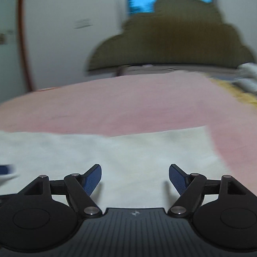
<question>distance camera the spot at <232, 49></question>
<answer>107.1 centimetres, roughly.</answer>
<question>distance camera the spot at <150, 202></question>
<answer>14.6 centimetres, roughly.</answer>
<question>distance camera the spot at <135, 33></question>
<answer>112.8 centimetres, roughly.</answer>
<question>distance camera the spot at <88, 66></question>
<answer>130.6 centimetres, roughly.</answer>
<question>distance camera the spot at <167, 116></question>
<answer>29.6 centimetres, roughly.</answer>
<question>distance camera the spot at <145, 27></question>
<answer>109.3 centimetres, roughly.</answer>
